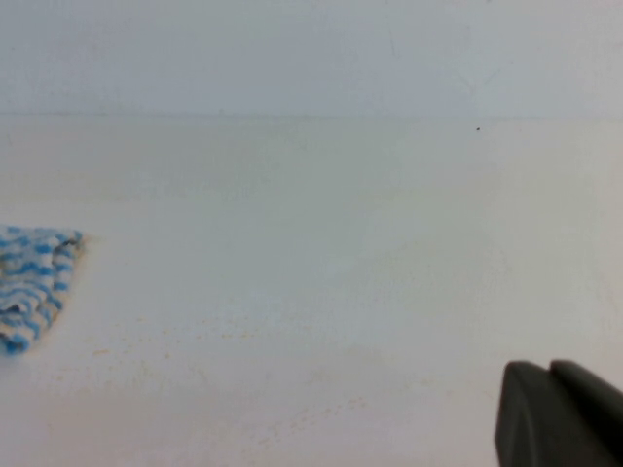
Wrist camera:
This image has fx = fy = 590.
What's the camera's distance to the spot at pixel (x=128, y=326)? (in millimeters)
354 mm
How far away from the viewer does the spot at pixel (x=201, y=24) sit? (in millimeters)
545 mm
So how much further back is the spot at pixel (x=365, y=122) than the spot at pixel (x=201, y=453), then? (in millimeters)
312 mm
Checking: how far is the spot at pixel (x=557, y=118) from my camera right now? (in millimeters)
632 mm
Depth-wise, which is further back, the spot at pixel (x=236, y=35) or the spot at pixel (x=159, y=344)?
the spot at pixel (x=236, y=35)
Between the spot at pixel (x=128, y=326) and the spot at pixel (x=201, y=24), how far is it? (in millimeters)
315 mm
